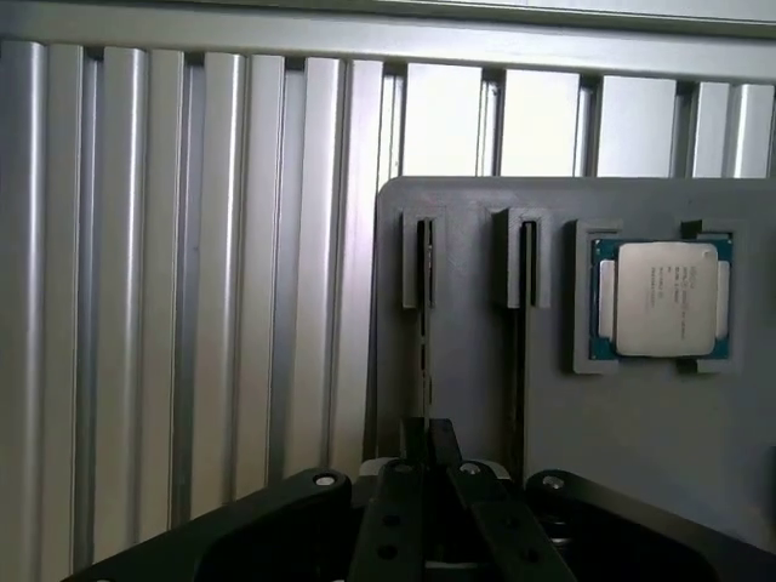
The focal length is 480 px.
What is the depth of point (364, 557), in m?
0.075
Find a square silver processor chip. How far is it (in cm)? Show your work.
Position in the image: (667, 279)
Endpoints: (665, 357), (668, 242)
Size in the image = √((668 - 665)² + (357 - 242)²) = 115 px
True size ≈ 4.3 cm
Depth = focal length × true size / size in the image = 480 × 4.3 / 115 = 17.9 cm
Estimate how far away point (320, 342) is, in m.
0.195
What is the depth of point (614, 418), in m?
0.190
